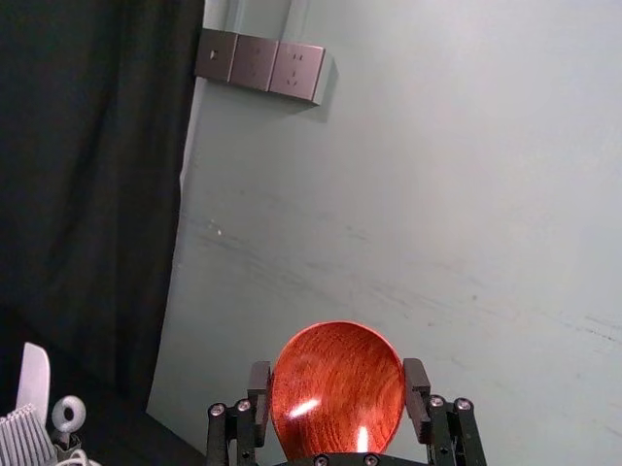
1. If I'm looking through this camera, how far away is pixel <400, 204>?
635 mm
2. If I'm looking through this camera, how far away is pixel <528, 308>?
571 mm
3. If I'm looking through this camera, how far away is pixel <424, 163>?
611 mm
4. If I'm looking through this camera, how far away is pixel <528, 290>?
569 mm
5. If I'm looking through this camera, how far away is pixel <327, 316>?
715 mm
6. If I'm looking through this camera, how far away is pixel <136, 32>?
689 mm
